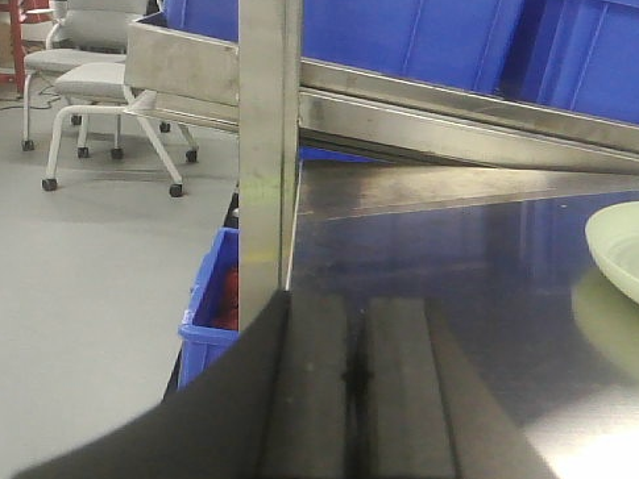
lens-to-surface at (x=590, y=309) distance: 42.4 cm
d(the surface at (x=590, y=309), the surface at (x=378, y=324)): 36.4 cm
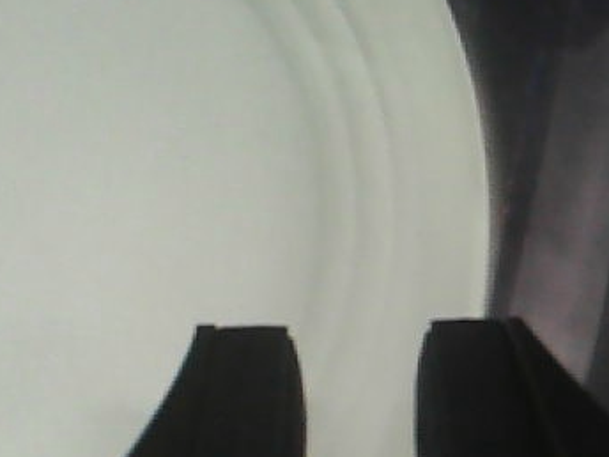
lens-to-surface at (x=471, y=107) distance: 18.3 cm
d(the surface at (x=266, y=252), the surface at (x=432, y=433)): 11.1 cm
